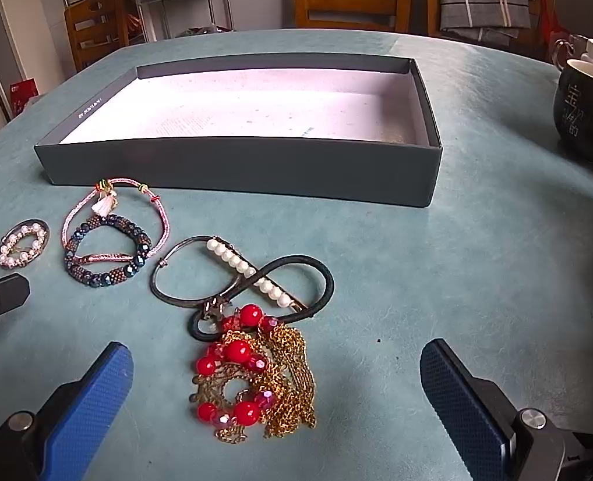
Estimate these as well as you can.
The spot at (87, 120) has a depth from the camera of 28.2 cm.
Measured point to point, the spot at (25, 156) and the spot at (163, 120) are 17.9 cm apart.
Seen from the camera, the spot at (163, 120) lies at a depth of 30.9 cm.
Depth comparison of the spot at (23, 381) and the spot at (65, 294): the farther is the spot at (65, 294).
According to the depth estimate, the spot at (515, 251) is 17.7 cm from the camera.
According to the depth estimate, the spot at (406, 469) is 10.7 cm from the camera.
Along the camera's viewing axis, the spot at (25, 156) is 31.1 cm out.
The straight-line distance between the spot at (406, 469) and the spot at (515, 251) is 13.4 cm.
